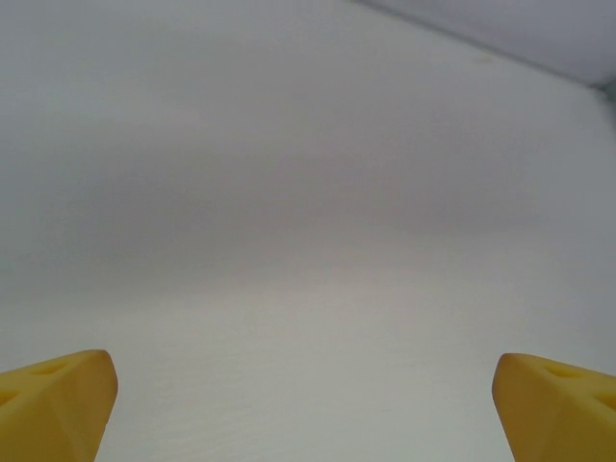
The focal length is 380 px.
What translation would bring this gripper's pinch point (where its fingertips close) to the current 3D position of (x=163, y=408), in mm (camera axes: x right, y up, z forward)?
(-78, -61, 108)

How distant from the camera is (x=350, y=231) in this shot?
0.992 feet

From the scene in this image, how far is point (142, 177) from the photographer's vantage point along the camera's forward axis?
242 mm

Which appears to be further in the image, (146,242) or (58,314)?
(146,242)

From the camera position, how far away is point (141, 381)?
7.91 inches

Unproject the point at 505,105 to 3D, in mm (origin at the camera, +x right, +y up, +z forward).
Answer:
(266, 167, 497)

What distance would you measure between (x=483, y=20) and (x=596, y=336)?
43.9 centimetres

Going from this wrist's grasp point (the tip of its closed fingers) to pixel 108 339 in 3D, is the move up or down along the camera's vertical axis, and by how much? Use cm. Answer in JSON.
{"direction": "down", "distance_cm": 2.4}

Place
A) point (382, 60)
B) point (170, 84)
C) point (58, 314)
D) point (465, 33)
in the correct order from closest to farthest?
point (58, 314) → point (170, 84) → point (382, 60) → point (465, 33)

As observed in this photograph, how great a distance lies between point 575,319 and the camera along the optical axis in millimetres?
393

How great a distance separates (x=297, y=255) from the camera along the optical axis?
27.3 centimetres

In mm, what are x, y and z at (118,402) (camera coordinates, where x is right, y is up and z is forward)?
(-96, -89, 193)

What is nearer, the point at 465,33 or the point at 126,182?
the point at 126,182

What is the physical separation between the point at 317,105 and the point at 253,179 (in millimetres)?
106

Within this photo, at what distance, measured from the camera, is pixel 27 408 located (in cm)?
6.5

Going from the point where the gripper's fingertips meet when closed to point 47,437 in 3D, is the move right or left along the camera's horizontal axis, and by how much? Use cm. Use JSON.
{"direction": "left", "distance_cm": 5.1}

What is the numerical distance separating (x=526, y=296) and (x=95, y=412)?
39.1 centimetres

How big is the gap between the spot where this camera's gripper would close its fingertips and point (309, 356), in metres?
0.16

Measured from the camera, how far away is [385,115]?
14.76 inches

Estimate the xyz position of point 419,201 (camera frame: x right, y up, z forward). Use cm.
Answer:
(10.6, 2.7, 35.2)

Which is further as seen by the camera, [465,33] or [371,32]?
[465,33]

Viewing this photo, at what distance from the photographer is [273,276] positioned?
25.8cm

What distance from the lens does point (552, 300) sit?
15.29 inches

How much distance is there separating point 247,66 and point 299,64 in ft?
0.18

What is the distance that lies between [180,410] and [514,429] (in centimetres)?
17.4

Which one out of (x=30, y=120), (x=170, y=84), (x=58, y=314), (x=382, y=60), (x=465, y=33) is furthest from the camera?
(x=465, y=33)

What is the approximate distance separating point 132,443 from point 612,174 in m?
0.70
